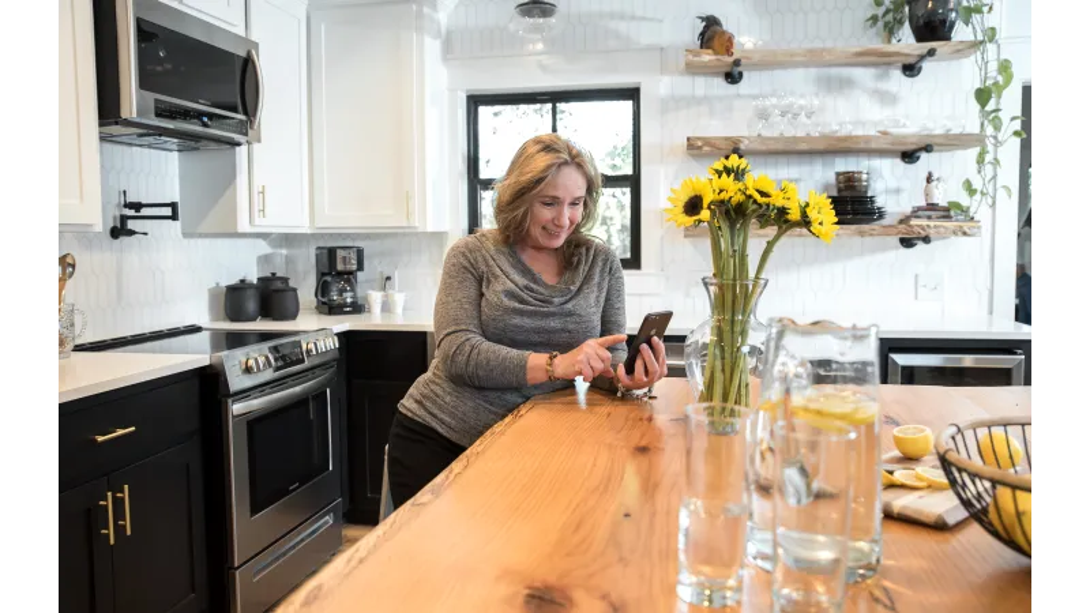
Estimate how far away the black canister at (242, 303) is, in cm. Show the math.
Endpoints: (242, 278), (242, 322)
Physical size ~ 19.9 cm
Size in the image = 322 - 278 = 44 px
Focal length ~ 800 px
Depth = focal length * physical size / size in the image = 800 * 19.9 / 44 = 361.8 cm
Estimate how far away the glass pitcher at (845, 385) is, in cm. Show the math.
Endpoints: (853, 325), (848, 580)
Physical size ~ 23.2 cm
Size in the image = sqrt((853 - 848)**2 + (580 - 325)**2) = 255 px
Depth = focal length * physical size / size in the image = 800 * 23.2 / 255 = 72.8 cm
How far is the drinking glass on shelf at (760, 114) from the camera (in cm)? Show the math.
Endpoints: (765, 96), (758, 135)
Physical size ~ 17.6 cm
Size in the image = sqrt((765 - 758)**2 + (135 - 96)**2) = 40 px
Depth = focal length * physical size / size in the image = 800 * 17.6 / 40 = 352.0 cm
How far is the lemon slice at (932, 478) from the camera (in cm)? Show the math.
Endpoints: (915, 468), (949, 487)
Physical size ~ 5.1 cm
Size in the image = sqrt((949 - 915)**2 + (487 - 468)**2) = 39 px
Depth = focal length * physical size / size in the image = 800 * 5.1 / 39 = 104.6 cm
